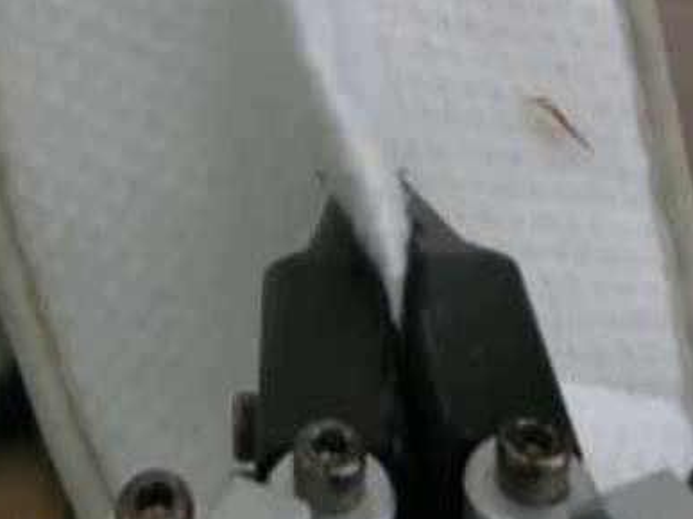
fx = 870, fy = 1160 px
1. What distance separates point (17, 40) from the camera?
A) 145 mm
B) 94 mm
A) 145 mm
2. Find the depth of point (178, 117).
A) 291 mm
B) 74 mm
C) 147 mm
C) 147 mm
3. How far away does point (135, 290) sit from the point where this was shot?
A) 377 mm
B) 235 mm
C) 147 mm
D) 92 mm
C) 147 mm
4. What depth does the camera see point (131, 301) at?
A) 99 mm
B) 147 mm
B) 147 mm
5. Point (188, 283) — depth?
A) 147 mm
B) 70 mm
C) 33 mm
A) 147 mm
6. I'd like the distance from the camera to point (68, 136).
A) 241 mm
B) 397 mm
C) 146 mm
C) 146 mm
